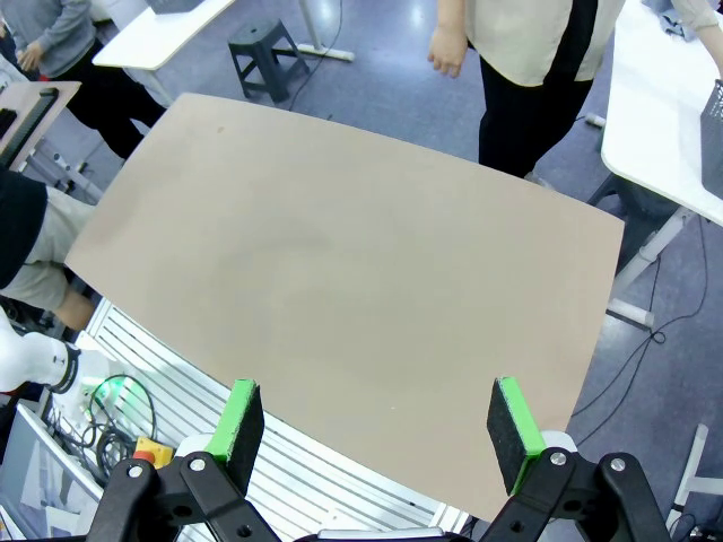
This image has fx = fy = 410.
I want to know how far the table near (339, 261) is from the camera. (Use unknown if it's out of view.)
Answer: 29.5 inches.
